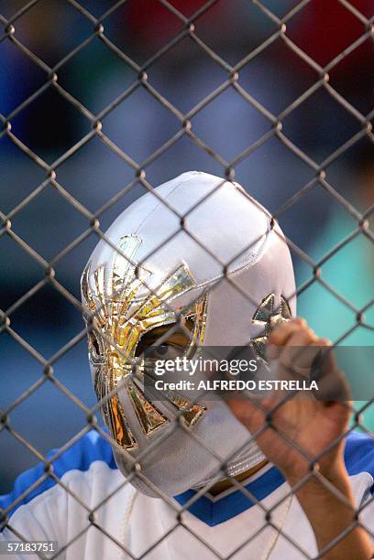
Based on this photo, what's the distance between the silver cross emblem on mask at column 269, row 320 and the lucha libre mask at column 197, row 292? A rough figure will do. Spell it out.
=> six centimetres
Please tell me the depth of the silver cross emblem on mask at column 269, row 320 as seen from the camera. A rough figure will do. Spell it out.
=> one hundred seventeen centimetres
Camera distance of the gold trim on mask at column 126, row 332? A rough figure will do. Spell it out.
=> one hundred fifteen centimetres
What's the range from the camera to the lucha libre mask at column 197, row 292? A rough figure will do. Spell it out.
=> one hundred sixteen centimetres
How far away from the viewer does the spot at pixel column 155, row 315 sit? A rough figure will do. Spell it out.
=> one hundred fifteen centimetres
